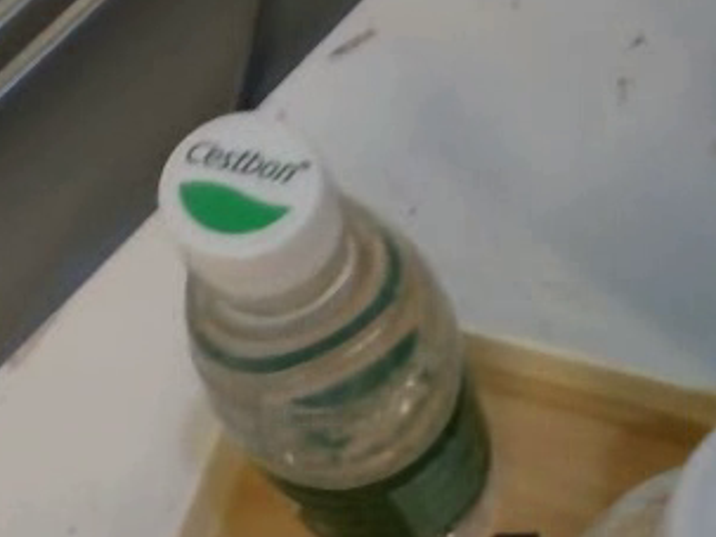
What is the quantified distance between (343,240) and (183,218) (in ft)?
0.106

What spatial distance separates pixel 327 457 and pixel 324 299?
5.2 cm

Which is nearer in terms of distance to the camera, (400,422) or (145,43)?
(400,422)

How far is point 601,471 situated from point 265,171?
0.199 metres

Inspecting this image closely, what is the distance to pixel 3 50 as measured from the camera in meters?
0.589

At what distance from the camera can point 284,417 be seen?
30.9cm

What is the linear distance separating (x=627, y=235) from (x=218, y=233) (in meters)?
0.226

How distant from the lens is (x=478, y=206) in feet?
1.577

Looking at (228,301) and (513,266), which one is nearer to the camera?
(228,301)

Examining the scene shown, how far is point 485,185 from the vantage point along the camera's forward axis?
48.4cm

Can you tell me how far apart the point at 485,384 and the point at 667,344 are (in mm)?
59

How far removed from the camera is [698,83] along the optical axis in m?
0.486

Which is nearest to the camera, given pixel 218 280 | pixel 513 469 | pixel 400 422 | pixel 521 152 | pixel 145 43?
pixel 218 280

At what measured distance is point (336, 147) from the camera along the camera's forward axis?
1.649 feet

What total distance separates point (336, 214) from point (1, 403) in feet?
0.781

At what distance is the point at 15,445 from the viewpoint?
0.472 metres

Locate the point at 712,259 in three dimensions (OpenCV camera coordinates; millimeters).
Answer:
(114, -3, 455)

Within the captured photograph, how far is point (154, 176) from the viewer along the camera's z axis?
826mm

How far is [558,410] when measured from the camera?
1.446 feet

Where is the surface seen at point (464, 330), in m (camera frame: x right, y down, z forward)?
(0.033, 0.019, 0.449)

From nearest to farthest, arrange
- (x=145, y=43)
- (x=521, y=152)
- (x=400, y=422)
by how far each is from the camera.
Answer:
1. (x=400, y=422)
2. (x=521, y=152)
3. (x=145, y=43)

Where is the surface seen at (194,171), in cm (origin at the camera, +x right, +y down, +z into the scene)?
(-3.0, -1.8, 27.4)

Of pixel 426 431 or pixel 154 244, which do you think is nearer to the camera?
pixel 426 431
